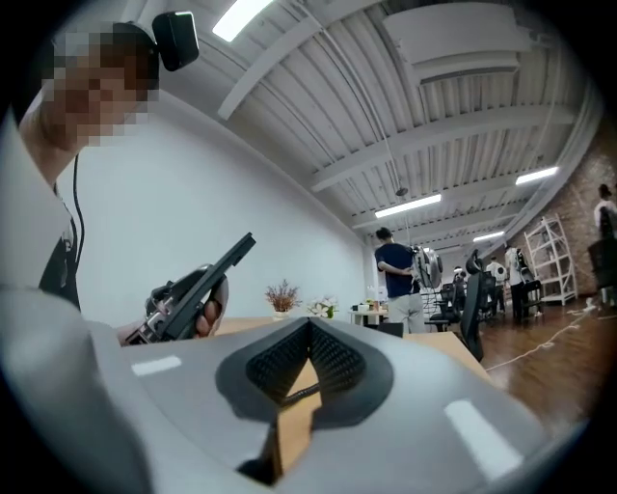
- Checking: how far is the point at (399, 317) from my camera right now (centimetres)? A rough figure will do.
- ~126 cm.
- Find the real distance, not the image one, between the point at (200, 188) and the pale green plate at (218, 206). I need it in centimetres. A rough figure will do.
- Can't see any pale green plate.
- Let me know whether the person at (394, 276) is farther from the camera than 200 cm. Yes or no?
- No.
